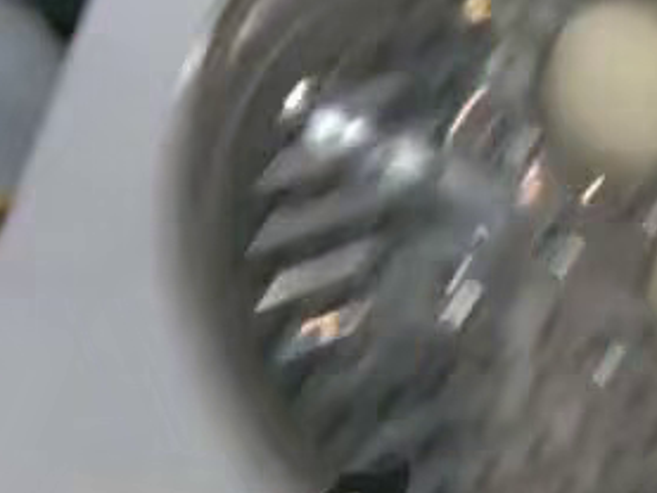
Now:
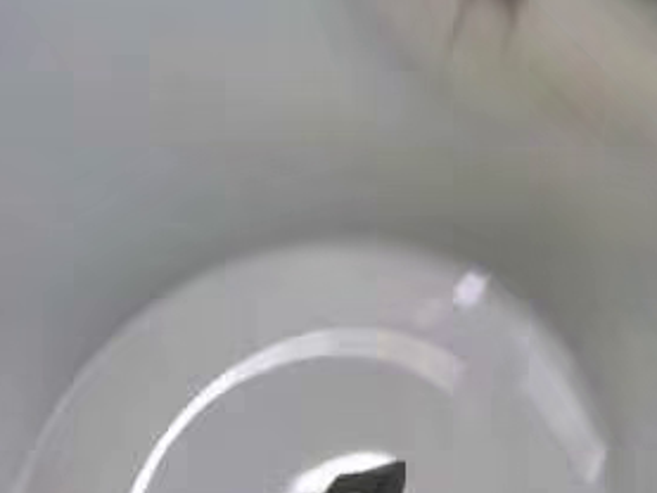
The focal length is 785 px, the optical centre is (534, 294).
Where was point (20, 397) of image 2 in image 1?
out of view
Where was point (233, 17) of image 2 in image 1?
[146, 451]
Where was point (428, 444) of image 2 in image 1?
out of view
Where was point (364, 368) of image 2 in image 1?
out of view
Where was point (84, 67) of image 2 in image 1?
out of view
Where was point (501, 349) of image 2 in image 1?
out of view
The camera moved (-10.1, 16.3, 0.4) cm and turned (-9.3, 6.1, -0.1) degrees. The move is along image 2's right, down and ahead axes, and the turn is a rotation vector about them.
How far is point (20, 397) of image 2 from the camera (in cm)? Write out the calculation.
Same point in image 1: out of view, so can't triangulate
Estimated depth ≈ 37.2 cm
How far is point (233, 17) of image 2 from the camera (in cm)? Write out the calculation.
Same point in image 1: (146, 451)
Lens distortion: small
Without the rotation = (146, 451) rotated by (9.3, -6.1, 0.1) degrees = (45, 326)
Shift in y = 326 − 17 = 309 px
Pixels from centre = 326 − 294 = 32 px
Depth = (focal length × move down − pixels from centre × move ahead) / shift = (785 × 16.3 − 32 × 0.4) / 309 = (12795.5 − 12.8) / 309 = 12782.7 / 309 = 41.4 cm
